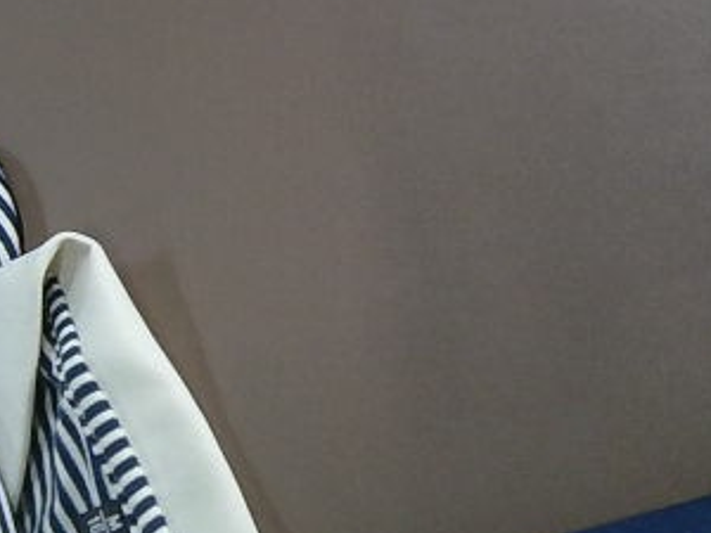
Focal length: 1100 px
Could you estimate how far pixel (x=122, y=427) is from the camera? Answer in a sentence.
Looking through the camera, pixel (x=122, y=427) is about 30.8 centimetres away.

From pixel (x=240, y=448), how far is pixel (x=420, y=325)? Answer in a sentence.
Going straight from pixel (x=240, y=448) to pixel (x=420, y=325) covers 6.2 centimetres.

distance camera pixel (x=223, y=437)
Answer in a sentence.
Pixel (x=223, y=437) appears at a camera distance of 30.6 centimetres.

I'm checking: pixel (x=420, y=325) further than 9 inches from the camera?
yes

